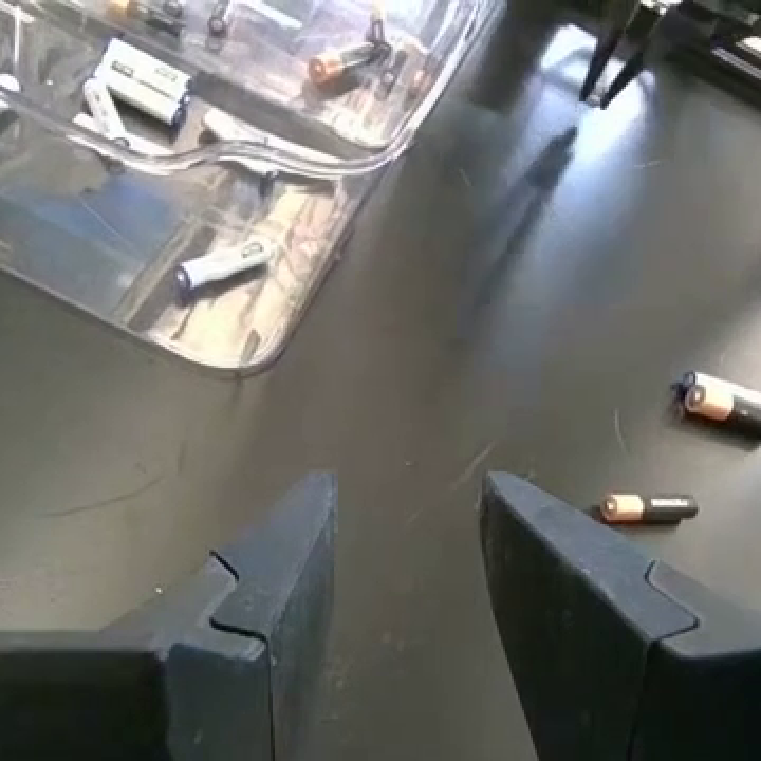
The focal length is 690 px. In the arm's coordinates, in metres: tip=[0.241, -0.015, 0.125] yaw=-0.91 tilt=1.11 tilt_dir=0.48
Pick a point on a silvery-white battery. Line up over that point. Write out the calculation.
Silvery-white battery: pixel (203, 271)
Going straight down, the gripper lands at: (245, 710)
Error right in the picture ≈ -0.037 m
Error up in the picture ≈ 0.156 m
Picture right, in the arm's axes = (cos(yaw), sin(yaw)) = (cos(-0.91), sin(-0.91)) = (0.614, -0.790)
Picture up, in the arm's axes = (-sin(yaw), cos(yaw)) = (0.790, 0.614)
Move = error right * picture right + error up * picture up = -0.037 * (0.614, -0.790) + 0.156 * (0.790, 0.614) = (0.101, 0.125) m
Target = tip + move = (0.241, -0.015) + (0.101, 0.125) = (0.342, 0.110) m
Distance to move = sqrt(0.101^2 + 0.125^2) = 0.161 m
Lined up before moving (within 0.02 m)? 0.161 >= 0.02, so no
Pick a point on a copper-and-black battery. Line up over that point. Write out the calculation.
Copper-and-black battery: pixel (626, 508)
Going straight down, the gripper lands at: (245, 710)
Error right in the picture ≈ 0.138 m
Error up in the picture ≈ 0.083 m
Picture right, in the arm's axes = (cos(yaw), sin(yaw)) = (cos(-0.91), sin(-0.91)) = (0.614, -0.790)
Picture up, in the arm's axes = (-sin(yaw), cos(yaw)) = (0.790, 0.614)
Move = error right * picture right + error up * picture up = 0.138 * (0.614, -0.790) + 0.083 * (0.790, 0.614) = (0.150, -0.058) m
Target = tip + move = (0.241, -0.015) + (0.150, -0.058) = (0.391, -0.073) m
Distance to move = sqrt(0.150^2 + (-0.058)^2) = 0.161 m
Lined up before moving (within 0.02 m)? 0.161 >= 0.02, so no
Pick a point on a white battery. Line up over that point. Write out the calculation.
White battery: pixel (165, 108)
Going straight down, the gripper lands at: (245, 710)
Error right in the picture ≈ -0.070 m
Error up in the picture ≈ 0.247 m
Picture right, in the arm's axes = (cos(yaw), sin(yaw)) = (cos(-0.91), sin(-0.91)) = (0.614, -0.790)
Picture up, in the arm's axes = (-sin(yaw), cos(yaw)) = (0.790, 0.614)
Move = error right * picture right + error up * picture up = -0.070 * (0.614, -0.790) + 0.247 * (0.790, 0.614) = (0.152, 0.207) m
Target = tip + move = (0.241, -0.015) + (0.152, 0.207) = (0.393, 0.192) m
Distance to move = sqrt(0.152^2 + 0.207^2) = 0.257 m
Lined up before moving (within 0.02 m)? 0.257 >= 0.02, so no
